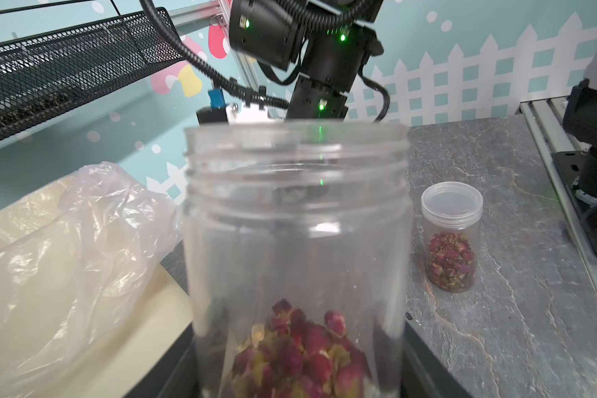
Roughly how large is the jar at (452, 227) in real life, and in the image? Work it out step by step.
True size ≈ 12.7 cm
Edges: (452, 181), (452, 291)
Size in pixels = 291 − 181 = 110 px
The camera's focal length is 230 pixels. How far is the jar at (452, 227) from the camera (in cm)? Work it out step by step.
Distance = focal length × true size / size in pixels = 230 × 12.7 / 110 = 26.6 cm
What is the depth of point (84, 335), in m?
0.128
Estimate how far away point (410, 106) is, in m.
0.642
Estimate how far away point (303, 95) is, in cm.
23.1
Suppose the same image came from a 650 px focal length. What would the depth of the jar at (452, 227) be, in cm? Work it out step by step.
Distance = focal length × true size / size in pixels = 650 × 12.7 / 110 = 75.0 cm
